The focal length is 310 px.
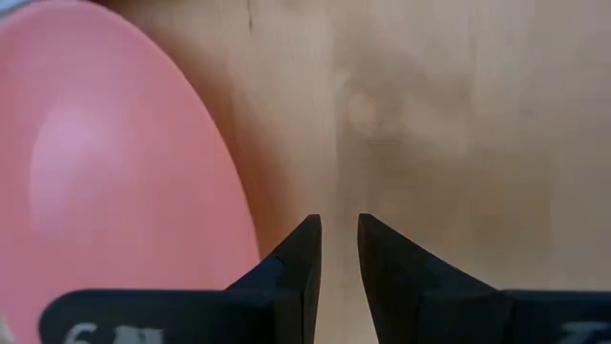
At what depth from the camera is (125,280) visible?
0.185 m

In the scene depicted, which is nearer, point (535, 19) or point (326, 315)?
point (535, 19)

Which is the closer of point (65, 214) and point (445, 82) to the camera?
point (445, 82)

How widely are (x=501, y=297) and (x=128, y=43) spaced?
174mm

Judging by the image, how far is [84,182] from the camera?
187 millimetres

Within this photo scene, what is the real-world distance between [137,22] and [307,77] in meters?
0.100

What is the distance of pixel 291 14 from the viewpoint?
12.2 cm

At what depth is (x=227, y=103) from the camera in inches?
5.56

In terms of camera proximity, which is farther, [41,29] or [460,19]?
[41,29]

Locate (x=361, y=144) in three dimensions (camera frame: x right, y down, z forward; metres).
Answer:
(0.020, -0.012, 0.119)

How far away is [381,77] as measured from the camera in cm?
11.2

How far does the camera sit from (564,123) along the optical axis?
0.305ft

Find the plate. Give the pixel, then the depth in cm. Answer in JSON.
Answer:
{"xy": [105, 172], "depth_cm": 17.8}

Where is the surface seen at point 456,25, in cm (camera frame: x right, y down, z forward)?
(4.9, -4.9, 10.0)

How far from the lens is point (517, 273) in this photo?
0.342 ft

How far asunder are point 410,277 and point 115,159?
0.565 ft

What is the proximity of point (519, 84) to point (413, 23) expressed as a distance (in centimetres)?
3.9

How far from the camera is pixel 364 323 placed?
13.1 cm
